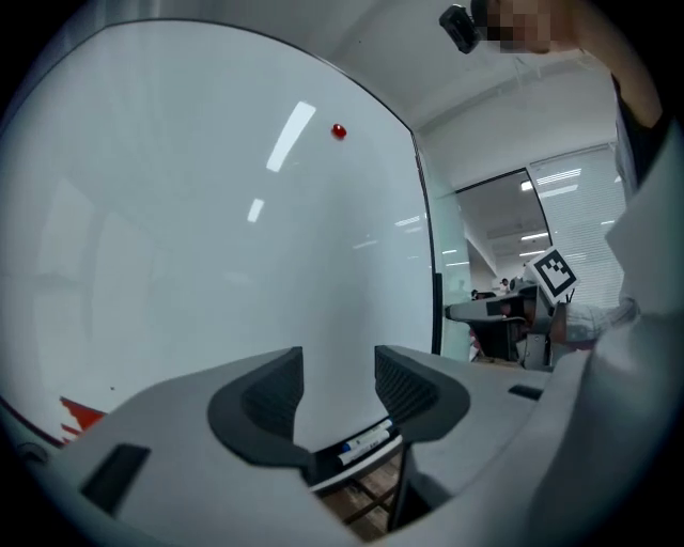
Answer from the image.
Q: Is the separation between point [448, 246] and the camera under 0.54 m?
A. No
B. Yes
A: A. No
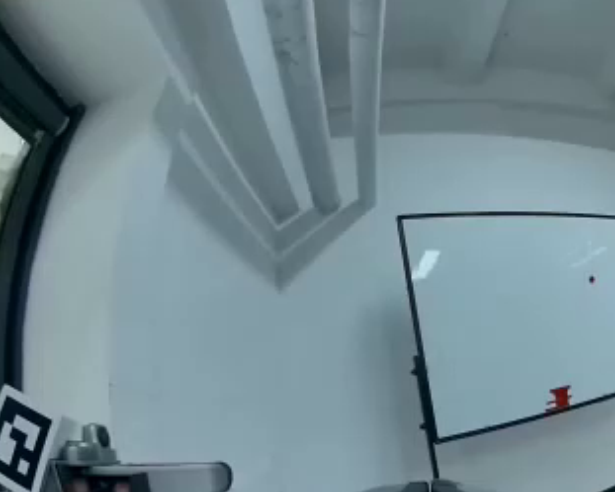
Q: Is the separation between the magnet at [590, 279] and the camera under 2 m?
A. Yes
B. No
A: A. Yes
